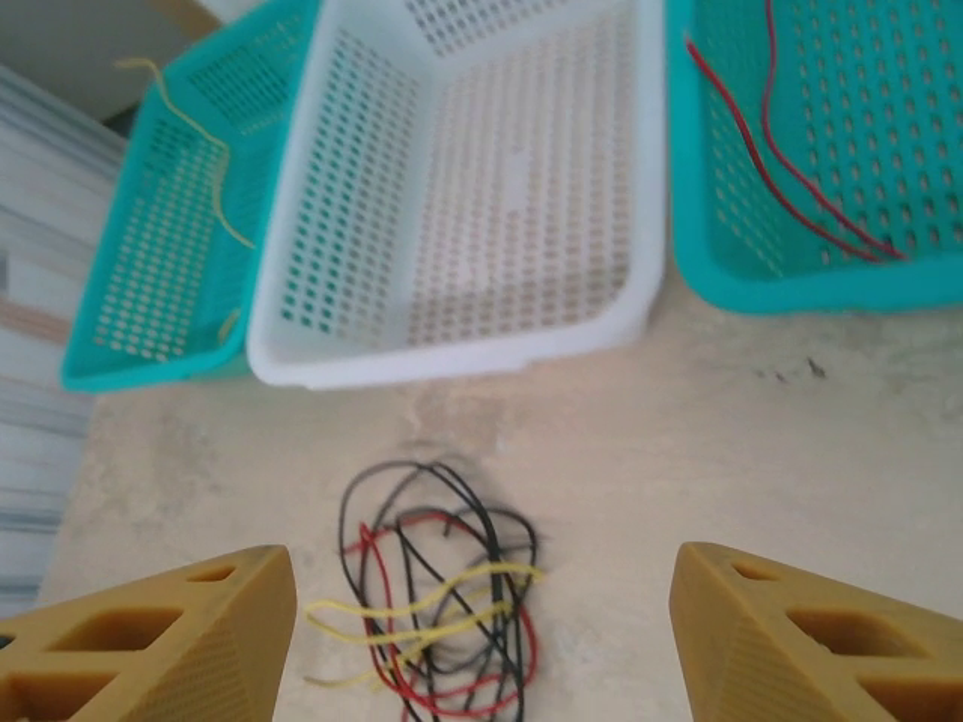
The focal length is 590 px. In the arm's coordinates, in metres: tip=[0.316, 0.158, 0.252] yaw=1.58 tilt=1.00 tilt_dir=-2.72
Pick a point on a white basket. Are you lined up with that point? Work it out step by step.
White basket: at (470, 218)
Where the gripper would land if lowered vertically: (750, 600)
Offset right in the image ~ -0.150 m
Offset up in the image ~ 0.264 m
Image right, in the arm's axes = (cos(yaw), sin(yaw)) = (cos(1.58), sin(1.58)) = (-0.009, 1.000)
Image up, in the arm's axes = (-sin(yaw), cos(yaw)) = (-1.000, -0.009)
Move = offset right * image right + offset up * image up = -0.150 * (-0.009, 1.000) + 0.264 * (-1.000, -0.009) = (-0.263, -0.152) m
Target = tip + move = (0.316, 0.158) + (-0.263, -0.152) = (0.053, 0.006) m
Distance to move = sqrt((-0.263)**2 + (-0.152)**2) = 0.304 m
Lined up (within 0.02 m)? 0.304 >= 0.02, so no
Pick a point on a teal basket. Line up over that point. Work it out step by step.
Teal basket: at (867, 104)
Where the gripper would land if lowered vertically: (750, 600)
Offset right in the image ~ 0.101 m
Offset up in the image ~ 0.243 m
Image right, in the arm's axes = (cos(yaw), sin(yaw)) = (cos(1.58), sin(1.58)) = (-0.009, 1.000)
Image up, in the arm's axes = (-sin(yaw), cos(yaw)) = (-1.000, -0.009)
Move = offset right * image right + offset up * image up = 0.101 * (-0.009, 1.000) + 0.243 * (-1.000, -0.009) = (-0.244, 0.099) m
Target = tip + move = (0.316, 0.158) + (-0.244, 0.099) = (0.072, 0.257) m
Distance to move = sqrt((-0.244)**2 + 0.099**2) = 0.263 m
Already lined up (within 0.02 m)? 0.263 >= 0.02, so no
